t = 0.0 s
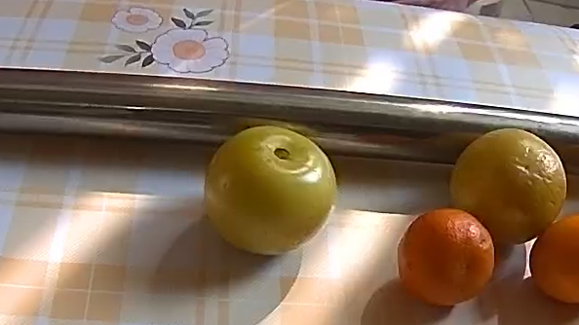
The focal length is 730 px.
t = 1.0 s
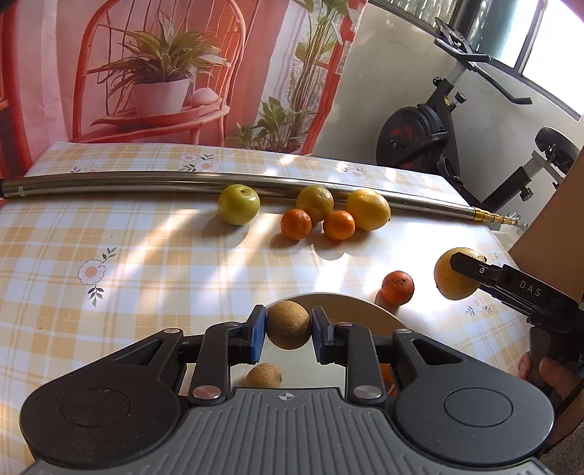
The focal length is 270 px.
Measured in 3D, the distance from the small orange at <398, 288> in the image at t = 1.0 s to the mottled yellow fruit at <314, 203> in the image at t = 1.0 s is 0.135 m.
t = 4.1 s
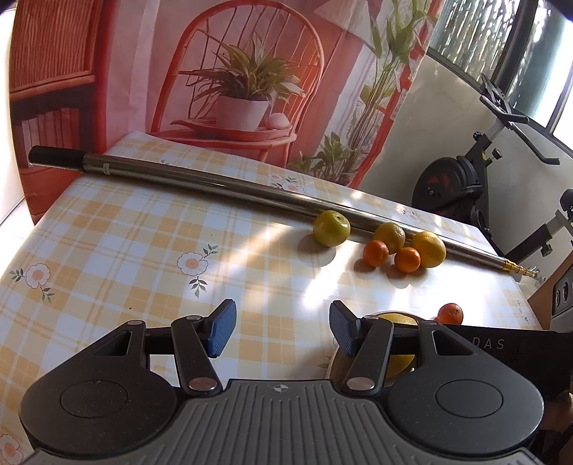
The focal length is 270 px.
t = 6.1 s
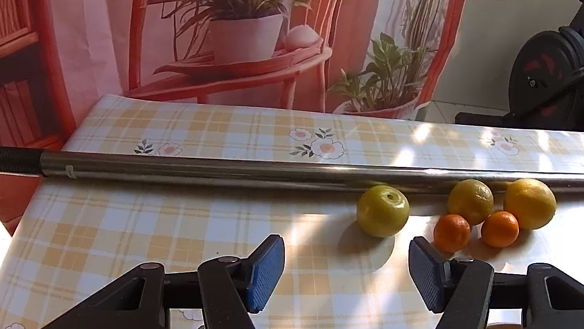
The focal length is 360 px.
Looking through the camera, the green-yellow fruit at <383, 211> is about 0.296 m away.
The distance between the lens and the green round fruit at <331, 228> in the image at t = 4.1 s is 0.318 m.
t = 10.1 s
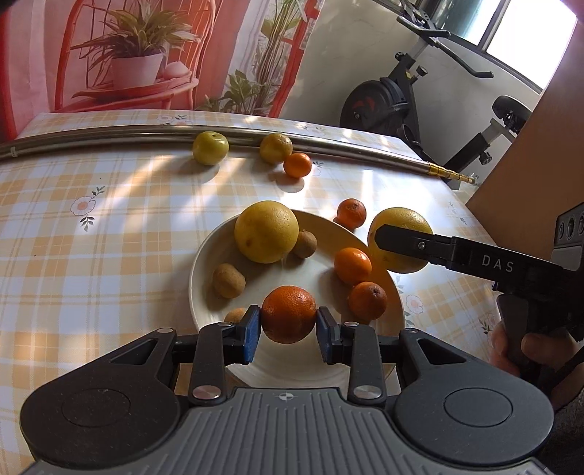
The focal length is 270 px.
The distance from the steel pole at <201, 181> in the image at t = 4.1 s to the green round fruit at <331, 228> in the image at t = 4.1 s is 0.176 m.
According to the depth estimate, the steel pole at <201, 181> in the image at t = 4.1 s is 0.331 m from the camera.
